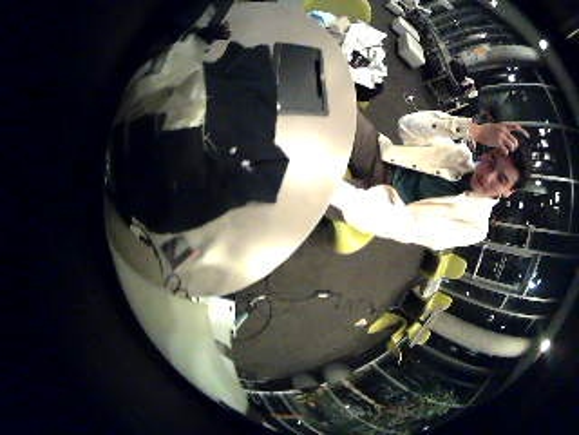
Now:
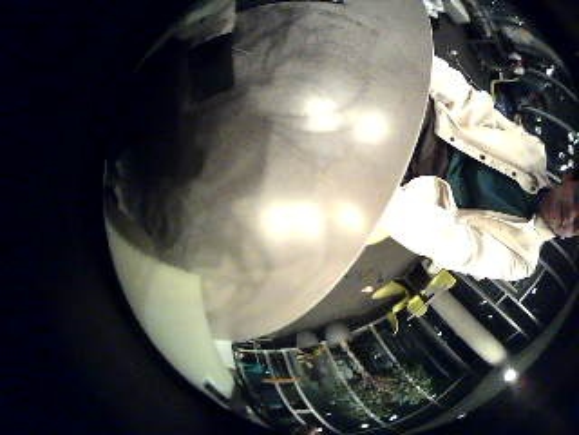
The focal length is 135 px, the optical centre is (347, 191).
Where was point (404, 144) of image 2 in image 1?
[345, 155]
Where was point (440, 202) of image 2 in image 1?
[390, 200]
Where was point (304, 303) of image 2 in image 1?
[311, 224]
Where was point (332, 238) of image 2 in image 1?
[325, 182]
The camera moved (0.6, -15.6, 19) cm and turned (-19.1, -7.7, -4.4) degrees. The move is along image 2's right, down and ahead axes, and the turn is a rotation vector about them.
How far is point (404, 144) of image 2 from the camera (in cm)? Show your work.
In image 1: (345, 155)
Lens distortion: small
With the camera's turn undone = (345, 155) rotated by (19.1, 7.7, 4.4) degrees = (370, 100)
Disparity in y = 100 - 144 = -44 px
Pixels from centre = 100 - 191 = -91 px
Depth = (focal length · move down - pixels from centre · move ahead) / disparity = (135 · (-15.6) - (-91) · 19) / (-44) = (-2106 - (-1729)) / (-44) = -377 / (-44) = 8.6 cm
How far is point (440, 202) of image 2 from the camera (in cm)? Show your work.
In image 1: (390, 200)
Lens distortion: too large to triangulate
Depth ≈ 34.0 cm
